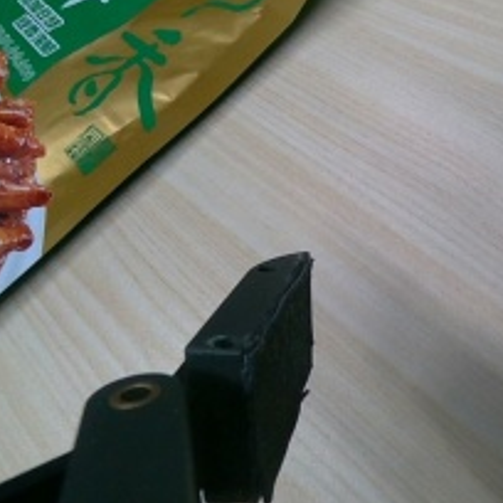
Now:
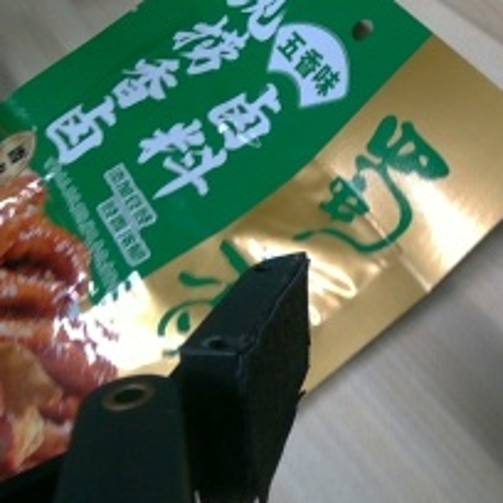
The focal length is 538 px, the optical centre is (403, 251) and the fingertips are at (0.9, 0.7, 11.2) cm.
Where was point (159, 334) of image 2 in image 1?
[70, 100]
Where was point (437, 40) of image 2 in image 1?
out of view
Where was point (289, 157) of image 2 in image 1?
out of view
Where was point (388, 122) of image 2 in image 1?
out of view
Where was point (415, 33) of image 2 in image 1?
out of view
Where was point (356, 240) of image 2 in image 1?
[232, 4]
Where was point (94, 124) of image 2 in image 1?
out of view
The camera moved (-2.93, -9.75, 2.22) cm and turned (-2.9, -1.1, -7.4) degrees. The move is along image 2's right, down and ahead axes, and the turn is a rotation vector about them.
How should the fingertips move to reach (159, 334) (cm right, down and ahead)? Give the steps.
In image 1: (70, 100)
Lens distortion: small
With the camera's turn undone = (70, 100) rotated by (2.9, 1.1, 7.4) degrees = (102, 31)
Parallax in y = 31 - 334 = -303 px
Pixels from centre = 31 - 251 = -220 px
Depth = (focal length · move down - pixels from centre · move ahead) / parallax = (538 · (-9.75) - (-220) · 2.22) / (-303) = (-5245.5 - (-488.4)) / (-303) = -4757.1 / (-303) = 15.7 cm
Right of the camera = (x - centre x) · depth / focal length = (159 - 403) · 15.7 / 538 = -7.1 cm
Down from the camera = (y - centre y) · depth / focal length = (334 - 251) · 15.7 / 538 = 2.4 cm
Offset = (right, down, depth) - fingertips = (-7.1, 2.4, 15.7) - (0.9, 0.7, 11.2) = (-8.0, 1.7, 4.5) cm
Would the fingertips close on that exact spot? no
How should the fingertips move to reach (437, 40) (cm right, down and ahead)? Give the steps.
In image 1: out of view, so can't triangulate
Depth ≈ 17.1 cm
Right of the camera = (x - centre x) · depth / focal length = (437 - 403) · 17.1 / 538 = 1.1 cm
Down from the camera = (y - centre y) · depth / focal length = (40 - 251) · 17.1 / 538 = -6.7 cm
Offset = (right, down, depth) - fingertips = (1.1, -6.7, 17.1) - (0.9, 0.7, 11.2) = (0.2, -7.4, 5.9) cm
Would the fingertips close on that exact spot? no
